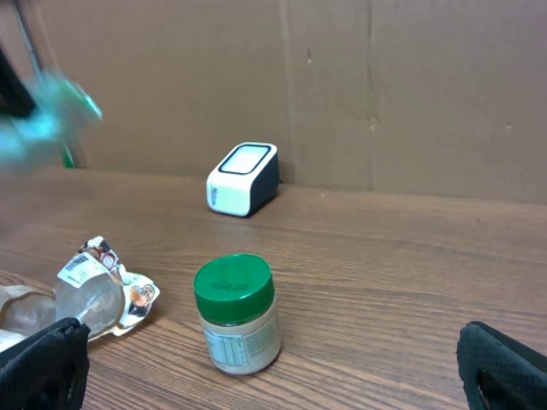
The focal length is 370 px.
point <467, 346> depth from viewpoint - 92mm.
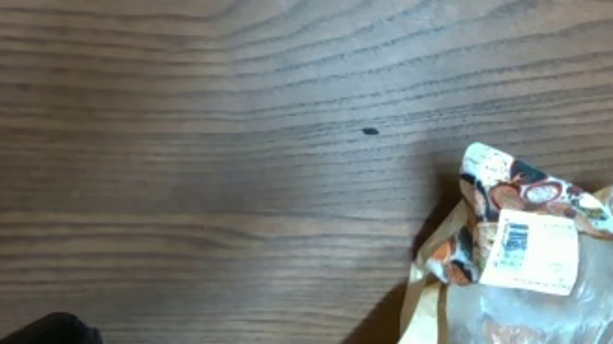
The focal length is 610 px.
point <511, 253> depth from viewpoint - 279mm.
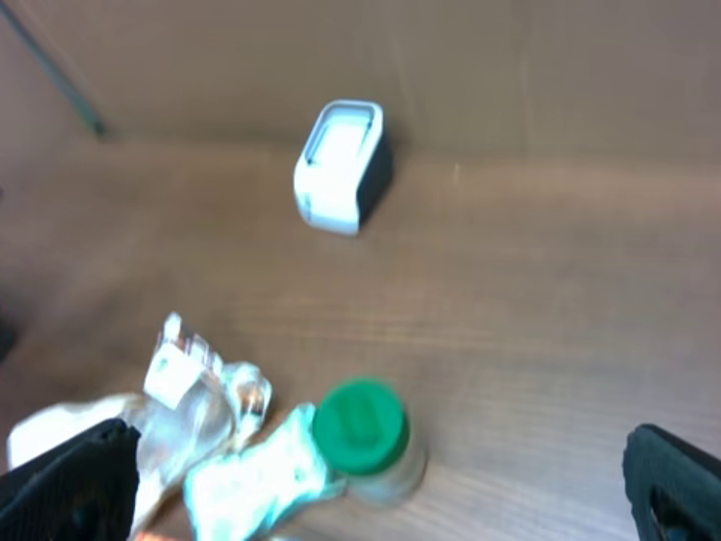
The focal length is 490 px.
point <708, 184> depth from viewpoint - 473mm.
